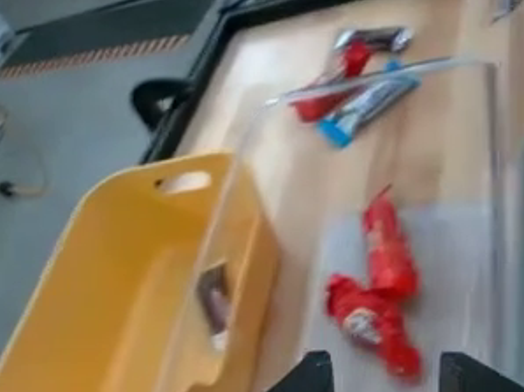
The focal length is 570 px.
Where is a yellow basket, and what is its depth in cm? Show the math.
Pixel: (113, 373)
Edge pixels: (42, 277), (260, 326)
Apparent size = sqrt((260 - 42)^2 + (326 - 277)^2) = 223 px
Actual size: about 15.2 cm
Distance from the camera = focal length * actual size / apparent size = 570 * 15.2 / 223 = 38.9 cm
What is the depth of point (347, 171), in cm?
46.0
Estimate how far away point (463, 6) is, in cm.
53.9
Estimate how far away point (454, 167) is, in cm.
41.9
